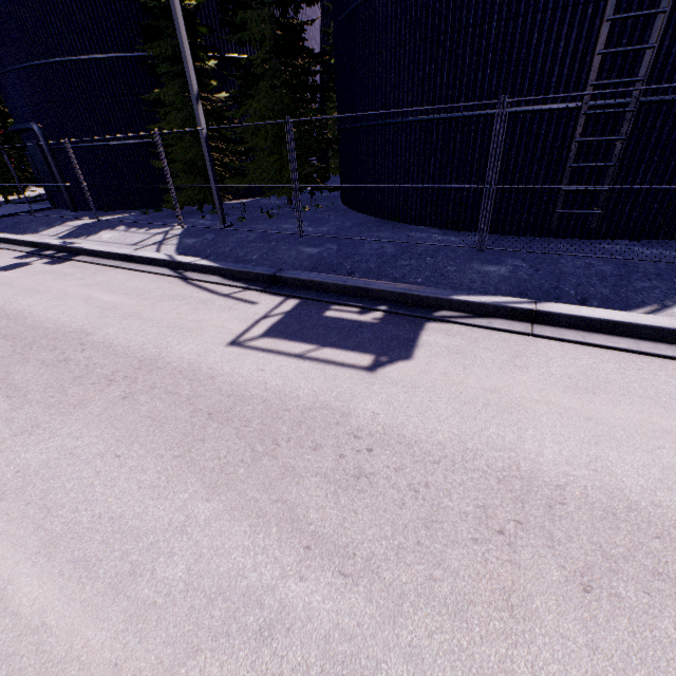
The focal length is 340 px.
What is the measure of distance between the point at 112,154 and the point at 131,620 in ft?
64.4

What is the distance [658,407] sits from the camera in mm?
3730

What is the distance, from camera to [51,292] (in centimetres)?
791

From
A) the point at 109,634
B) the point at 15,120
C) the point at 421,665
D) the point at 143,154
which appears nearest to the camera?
the point at 421,665

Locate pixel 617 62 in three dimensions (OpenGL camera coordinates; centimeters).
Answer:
(582, 574, -705)

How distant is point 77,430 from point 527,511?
15.5 feet

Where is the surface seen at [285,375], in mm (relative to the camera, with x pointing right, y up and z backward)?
(-712, -511, -4605)

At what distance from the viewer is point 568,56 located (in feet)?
24.0

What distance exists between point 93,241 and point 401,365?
549 inches

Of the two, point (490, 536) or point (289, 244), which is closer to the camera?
point (490, 536)

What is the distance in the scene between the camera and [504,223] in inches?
369

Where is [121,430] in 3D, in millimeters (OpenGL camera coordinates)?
(-2474, -1059, -3871)

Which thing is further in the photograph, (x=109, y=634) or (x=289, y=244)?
(x=289, y=244)

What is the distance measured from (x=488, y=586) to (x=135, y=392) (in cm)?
440

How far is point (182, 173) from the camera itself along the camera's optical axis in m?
14.4

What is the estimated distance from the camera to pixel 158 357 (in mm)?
5176

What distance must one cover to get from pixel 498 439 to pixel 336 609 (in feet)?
7.13

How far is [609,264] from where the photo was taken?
716cm

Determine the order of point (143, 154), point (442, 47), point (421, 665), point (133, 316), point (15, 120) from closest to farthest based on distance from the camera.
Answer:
1. point (421, 665)
2. point (133, 316)
3. point (442, 47)
4. point (143, 154)
5. point (15, 120)

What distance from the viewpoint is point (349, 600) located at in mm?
2334

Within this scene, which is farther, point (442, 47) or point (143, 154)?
point (143, 154)

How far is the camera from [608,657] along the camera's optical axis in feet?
6.61

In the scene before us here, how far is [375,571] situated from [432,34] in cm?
1142
